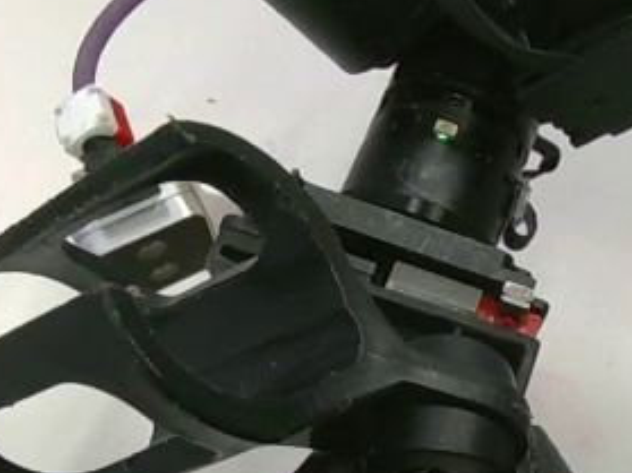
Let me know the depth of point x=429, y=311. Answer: Roughly 0.251 meters from the viewpoint.
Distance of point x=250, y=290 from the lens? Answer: It's 0.114 meters away.
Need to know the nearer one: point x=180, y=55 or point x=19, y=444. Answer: Looks like point x=19, y=444.
